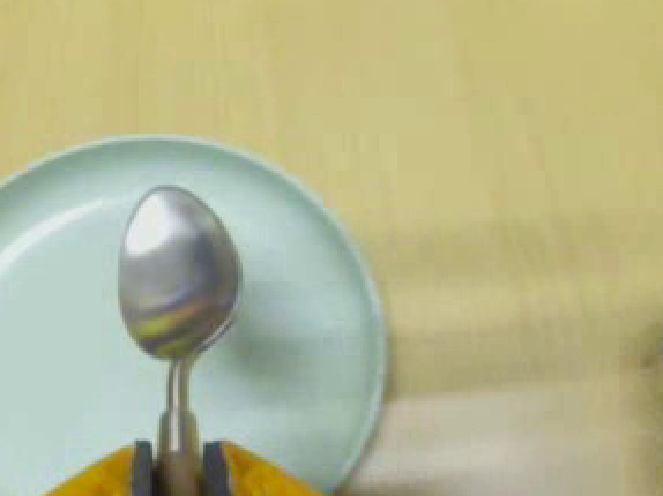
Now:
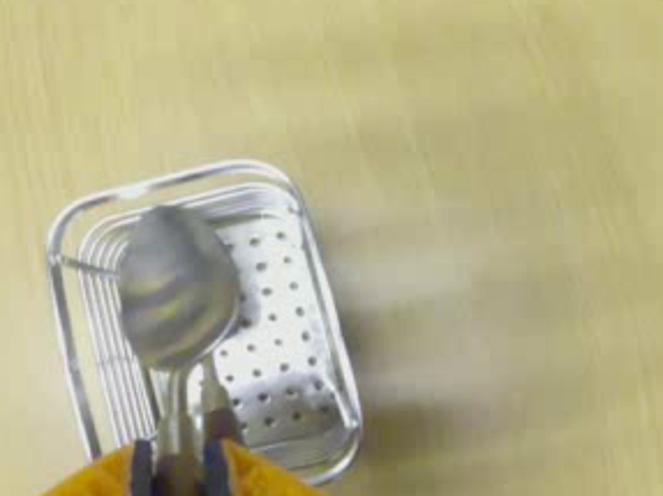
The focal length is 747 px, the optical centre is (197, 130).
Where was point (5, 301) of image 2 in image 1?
[508, 385]
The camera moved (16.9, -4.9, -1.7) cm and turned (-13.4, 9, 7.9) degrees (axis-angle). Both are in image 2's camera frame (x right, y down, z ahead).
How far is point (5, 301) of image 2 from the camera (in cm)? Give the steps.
In image 1: (508, 385)
Lens distortion: too large to triangulate
Depth ≈ 30.4 cm
